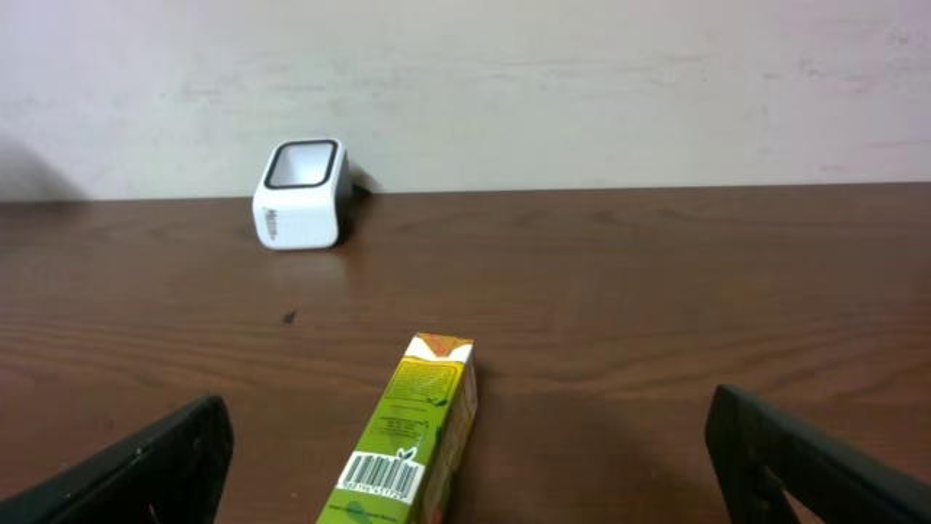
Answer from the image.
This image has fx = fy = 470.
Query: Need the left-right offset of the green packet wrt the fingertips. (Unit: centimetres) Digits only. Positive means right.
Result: -3
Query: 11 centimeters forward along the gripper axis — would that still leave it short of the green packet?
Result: no
